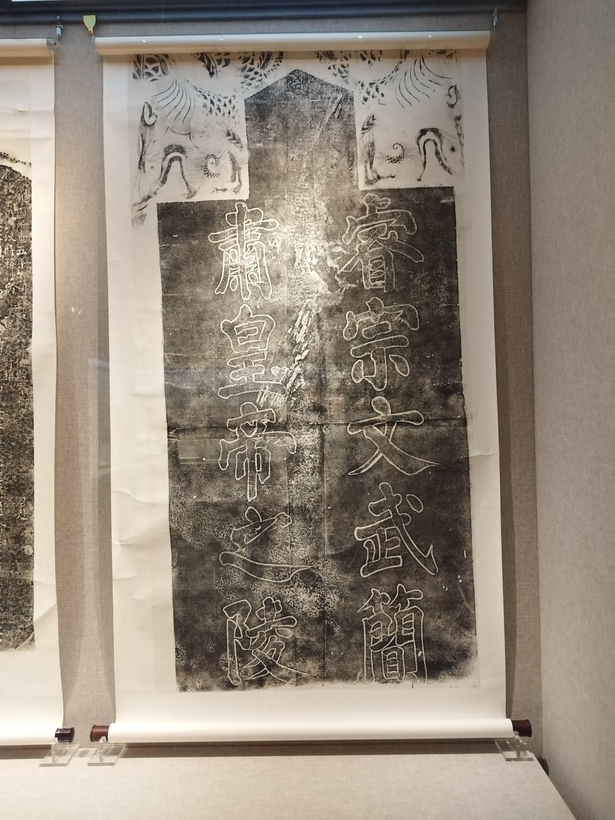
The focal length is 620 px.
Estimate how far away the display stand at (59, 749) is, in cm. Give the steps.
Opposite edges: (72, 727), (54, 765)
Actual span ≈ 12.0 cm
Apparent span = sqrt((72 - 54)^2 + (765 - 727)^2) = 42 px
Depth = focal length * actual span / apparent span = 620 * 12.0 / 42 = 177.1 cm
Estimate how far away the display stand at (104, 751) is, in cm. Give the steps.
Opposite edges: (104, 737), (90, 766)
Actual span ≈ 9.1 cm
Apparent span = sqrt((104 - 90)^2 + (766 - 737)^2) = 32 px
Depth = focal length * actual span / apparent span = 620 * 9.1 / 32 = 176.3 cm
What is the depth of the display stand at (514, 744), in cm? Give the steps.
Opposite edges: (514, 731), (529, 761)
Actual span ≈ 9.2 cm
Apparent span = sqrt((529 - 514)^2 + (761 - 731)^2) = 34 px
Depth = focal length * actual span / apparent span = 620 * 9.2 / 34 = 167.8 cm
